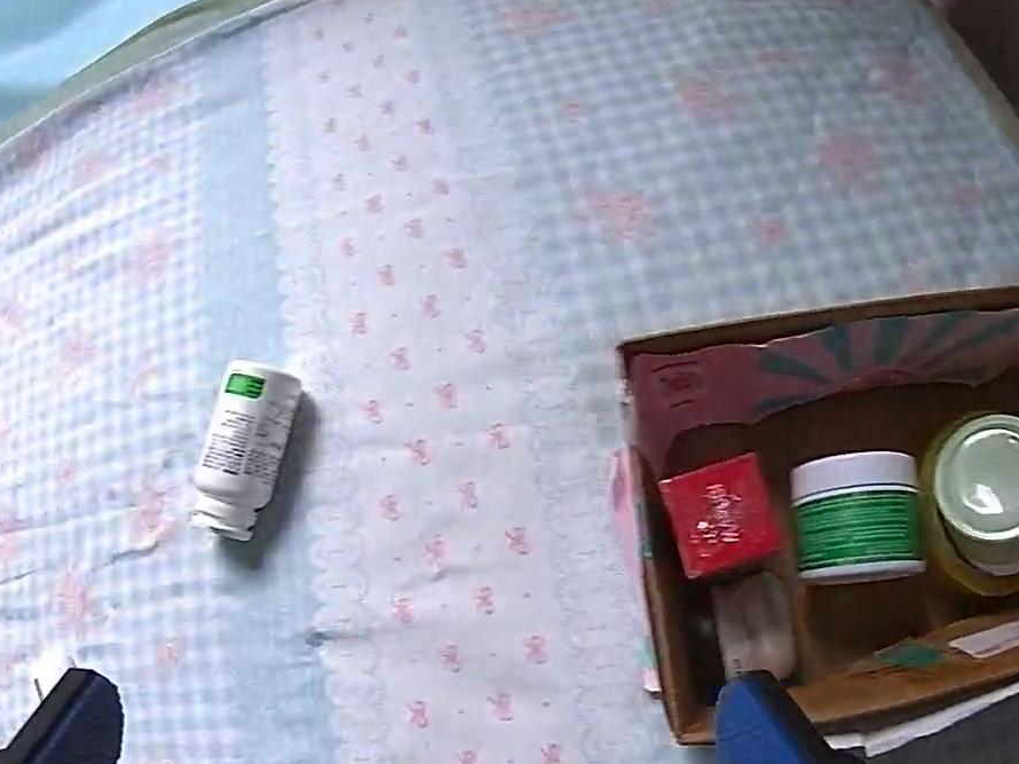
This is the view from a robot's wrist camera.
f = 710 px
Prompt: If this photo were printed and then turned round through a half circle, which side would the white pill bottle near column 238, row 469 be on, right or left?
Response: right

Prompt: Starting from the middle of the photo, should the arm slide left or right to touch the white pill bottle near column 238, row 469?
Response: left

